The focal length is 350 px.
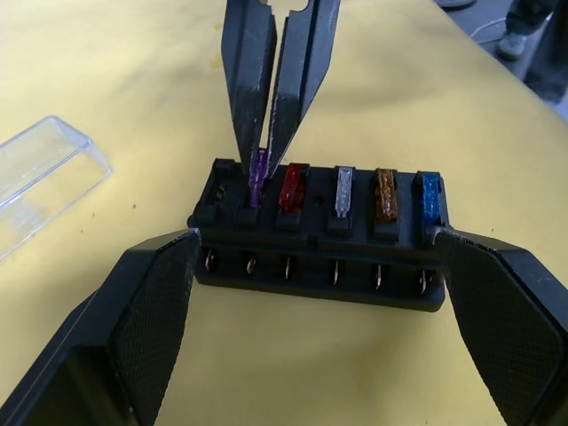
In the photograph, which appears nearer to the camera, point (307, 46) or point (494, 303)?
point (494, 303)

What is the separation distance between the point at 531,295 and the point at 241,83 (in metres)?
0.096

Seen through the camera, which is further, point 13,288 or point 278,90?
point 13,288

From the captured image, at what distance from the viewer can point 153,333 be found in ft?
0.226

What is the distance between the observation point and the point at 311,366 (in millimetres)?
119

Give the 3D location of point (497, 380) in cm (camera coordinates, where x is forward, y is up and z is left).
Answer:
(7.2, -3.6, -4.5)

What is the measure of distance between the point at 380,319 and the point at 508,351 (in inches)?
2.41

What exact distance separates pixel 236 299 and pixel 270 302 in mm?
13

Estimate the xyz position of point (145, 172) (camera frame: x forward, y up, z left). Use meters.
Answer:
(0.180, 0.019, 0.071)

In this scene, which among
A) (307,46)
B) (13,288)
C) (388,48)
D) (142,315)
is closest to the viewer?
(142,315)

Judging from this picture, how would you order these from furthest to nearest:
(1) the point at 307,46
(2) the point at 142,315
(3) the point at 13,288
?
(3) the point at 13,288, (1) the point at 307,46, (2) the point at 142,315

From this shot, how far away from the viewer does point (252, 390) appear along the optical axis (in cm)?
11.4

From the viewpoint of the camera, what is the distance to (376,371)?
116 mm

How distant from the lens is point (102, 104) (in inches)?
8.59

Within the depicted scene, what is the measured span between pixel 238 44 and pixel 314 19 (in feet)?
0.084

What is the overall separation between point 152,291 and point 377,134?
0.484 feet

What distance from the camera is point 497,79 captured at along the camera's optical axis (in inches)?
8.10

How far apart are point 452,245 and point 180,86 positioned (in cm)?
19.3

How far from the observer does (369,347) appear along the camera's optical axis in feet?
0.398

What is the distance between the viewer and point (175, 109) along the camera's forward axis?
0.209 metres

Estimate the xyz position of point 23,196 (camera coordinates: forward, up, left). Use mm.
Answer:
(175, 7, 131)

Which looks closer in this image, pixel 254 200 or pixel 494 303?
pixel 494 303

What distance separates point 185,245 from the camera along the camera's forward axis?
0.089m
